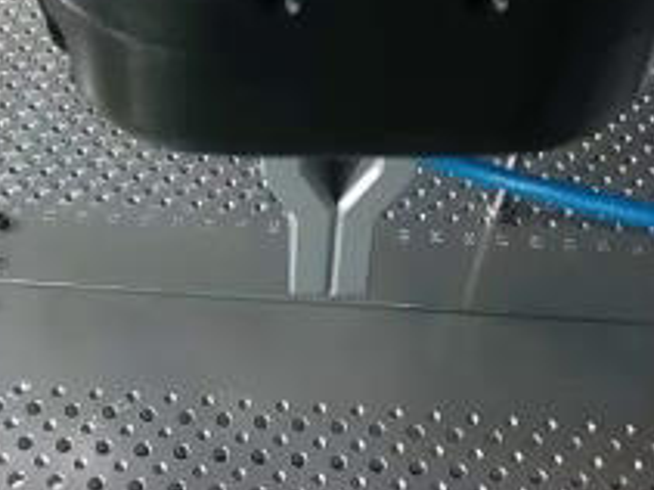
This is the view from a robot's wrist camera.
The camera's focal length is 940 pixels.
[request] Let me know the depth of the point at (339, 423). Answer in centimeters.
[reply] 49.7 cm
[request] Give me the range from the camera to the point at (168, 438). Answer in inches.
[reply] 19.0 in
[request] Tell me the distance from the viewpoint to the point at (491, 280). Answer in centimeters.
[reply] 56.4 cm
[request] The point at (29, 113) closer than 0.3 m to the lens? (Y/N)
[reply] N
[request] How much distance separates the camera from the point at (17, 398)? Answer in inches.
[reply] 19.2 in
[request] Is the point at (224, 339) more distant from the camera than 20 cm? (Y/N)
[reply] Y
